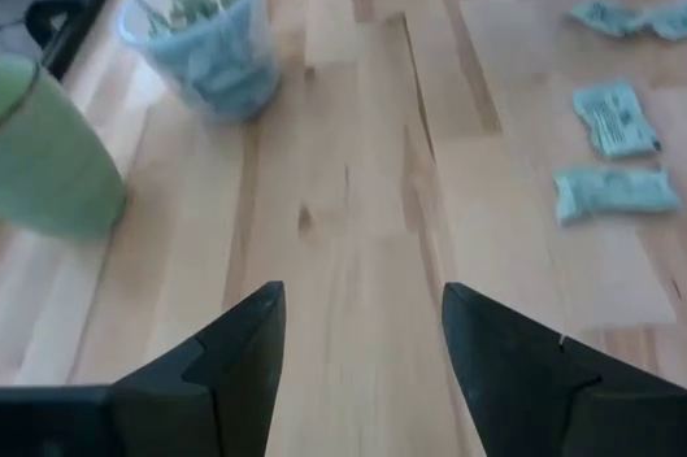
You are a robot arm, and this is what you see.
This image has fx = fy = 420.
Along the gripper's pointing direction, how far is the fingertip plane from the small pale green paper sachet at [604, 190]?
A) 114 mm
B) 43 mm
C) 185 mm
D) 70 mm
A) 114 mm
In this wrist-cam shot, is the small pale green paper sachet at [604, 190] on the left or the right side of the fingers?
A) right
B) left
A) right
